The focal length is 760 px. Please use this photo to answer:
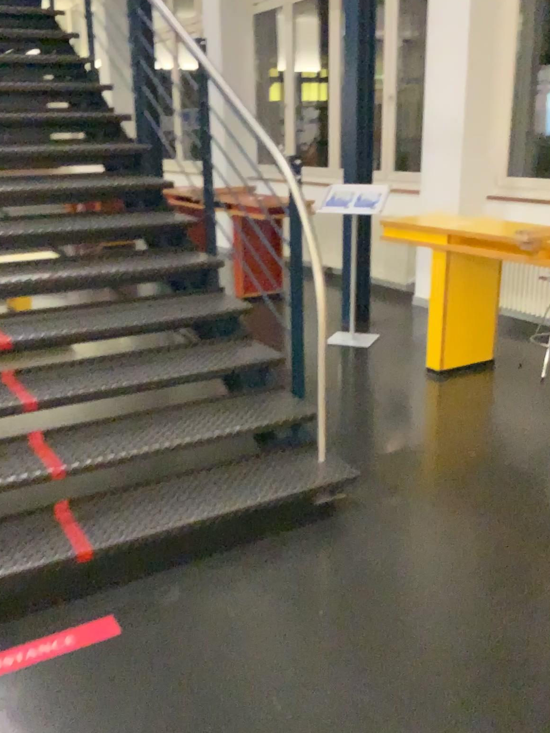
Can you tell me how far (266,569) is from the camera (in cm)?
261

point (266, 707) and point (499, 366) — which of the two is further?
point (499, 366)

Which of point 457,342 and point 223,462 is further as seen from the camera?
point 457,342

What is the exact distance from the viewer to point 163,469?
313 cm

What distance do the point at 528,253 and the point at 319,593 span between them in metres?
2.33

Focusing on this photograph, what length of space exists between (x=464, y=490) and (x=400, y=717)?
4.50ft

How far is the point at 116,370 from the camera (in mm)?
3206

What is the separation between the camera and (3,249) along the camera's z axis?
3.61 meters

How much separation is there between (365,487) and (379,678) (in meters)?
1.18

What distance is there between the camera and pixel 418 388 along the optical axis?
4.41 m

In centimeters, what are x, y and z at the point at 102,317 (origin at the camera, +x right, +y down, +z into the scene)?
(-76, -22, 335)

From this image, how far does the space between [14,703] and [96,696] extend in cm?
22

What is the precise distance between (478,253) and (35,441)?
2.61 meters

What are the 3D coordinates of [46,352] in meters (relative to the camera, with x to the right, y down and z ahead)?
(-0.96, -0.06, 3.20)

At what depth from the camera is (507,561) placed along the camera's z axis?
2.61 meters

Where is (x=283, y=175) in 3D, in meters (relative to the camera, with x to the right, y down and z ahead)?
(0.04, -0.78, 3.13)

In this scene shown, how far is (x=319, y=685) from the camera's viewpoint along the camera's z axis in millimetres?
2045

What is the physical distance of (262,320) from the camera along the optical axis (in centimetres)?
360

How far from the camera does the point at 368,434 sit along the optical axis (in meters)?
3.71

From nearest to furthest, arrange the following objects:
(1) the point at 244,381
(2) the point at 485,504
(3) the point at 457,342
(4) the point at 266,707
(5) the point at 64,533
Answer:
1. (4) the point at 266,707
2. (5) the point at 64,533
3. (2) the point at 485,504
4. (1) the point at 244,381
5. (3) the point at 457,342

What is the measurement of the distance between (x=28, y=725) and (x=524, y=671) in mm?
1335

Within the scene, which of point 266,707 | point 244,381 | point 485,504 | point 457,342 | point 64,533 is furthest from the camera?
point 457,342
